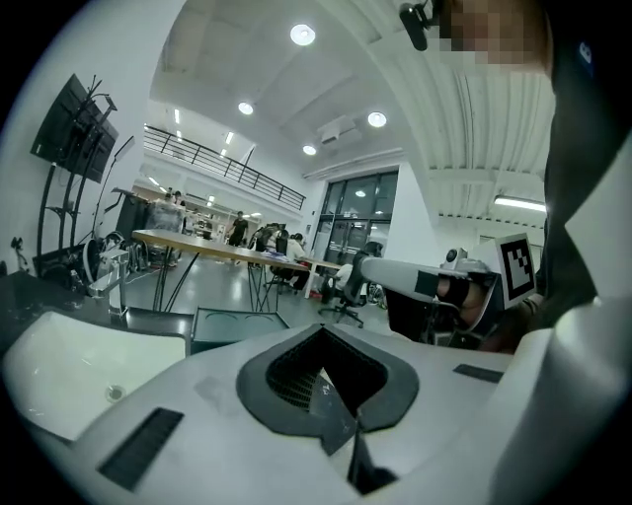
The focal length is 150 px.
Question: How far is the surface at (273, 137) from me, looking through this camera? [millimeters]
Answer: Approximately 5212 mm.

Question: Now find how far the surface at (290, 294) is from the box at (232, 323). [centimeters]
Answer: Approximately 249.3 cm.

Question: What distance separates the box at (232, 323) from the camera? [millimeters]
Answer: Approximately 327 mm.

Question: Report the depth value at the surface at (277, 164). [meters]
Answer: Approximately 5.993 m.

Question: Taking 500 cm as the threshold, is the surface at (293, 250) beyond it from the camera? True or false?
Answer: False.

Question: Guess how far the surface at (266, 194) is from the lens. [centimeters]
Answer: Approximately 560.9 cm.

